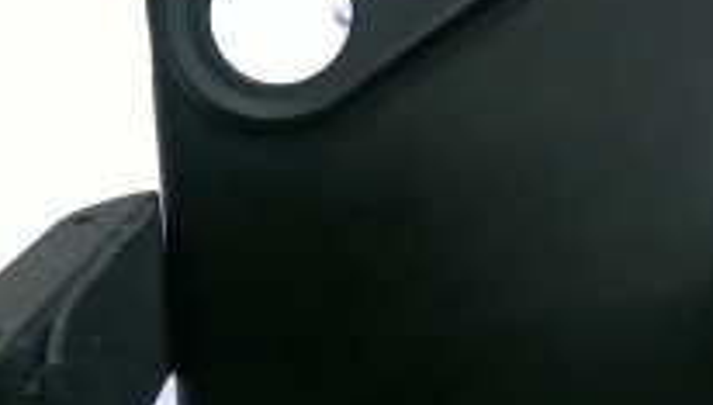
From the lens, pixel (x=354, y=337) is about 9.2cm away.
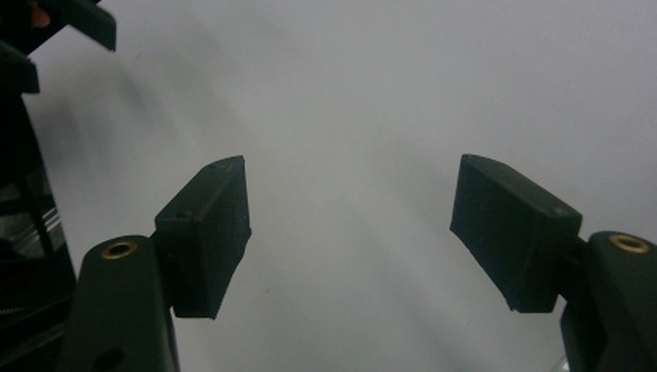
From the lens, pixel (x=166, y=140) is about 28.2cm away.
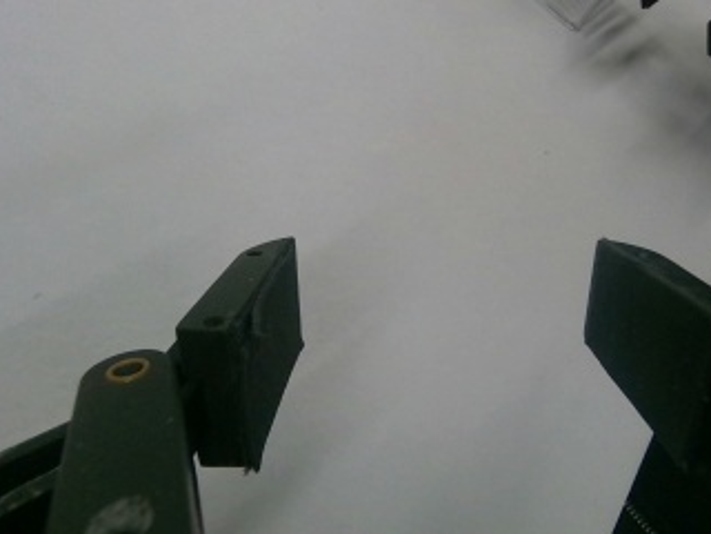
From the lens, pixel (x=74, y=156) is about 17.1cm away.
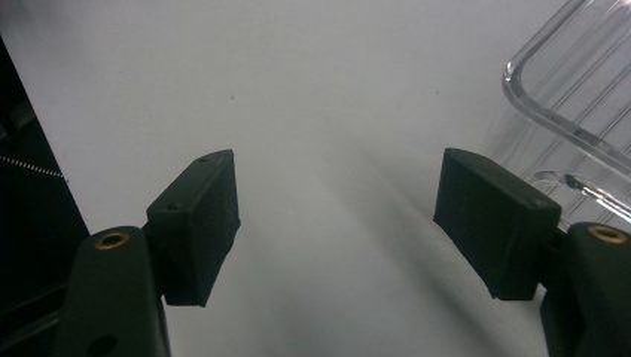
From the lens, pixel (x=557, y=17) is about 15.1cm away.
